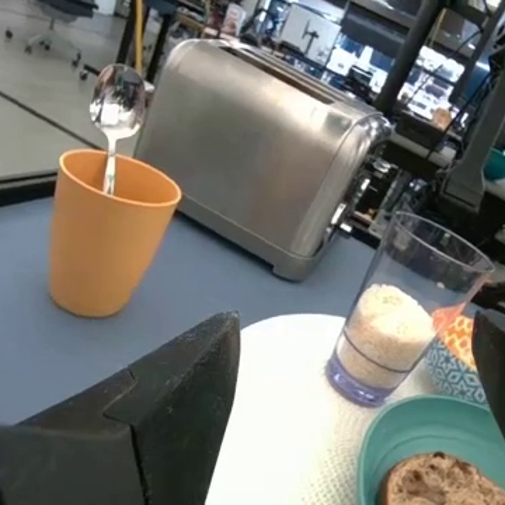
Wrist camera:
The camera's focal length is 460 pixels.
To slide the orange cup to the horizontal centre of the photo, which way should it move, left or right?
Right
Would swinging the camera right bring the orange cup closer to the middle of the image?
No
